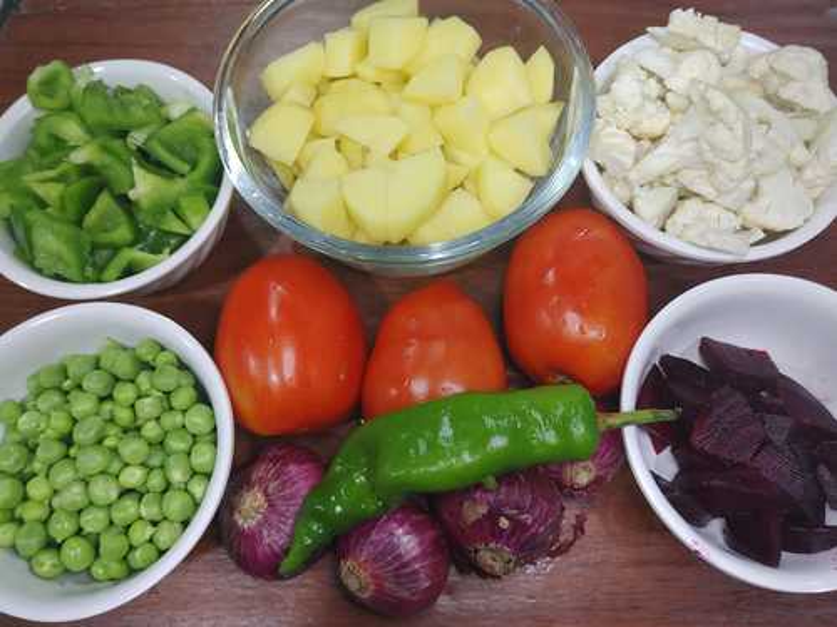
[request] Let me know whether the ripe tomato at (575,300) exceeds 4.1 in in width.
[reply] no
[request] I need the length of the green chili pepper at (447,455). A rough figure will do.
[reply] 5 in
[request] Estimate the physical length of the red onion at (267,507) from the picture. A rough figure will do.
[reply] 2 in
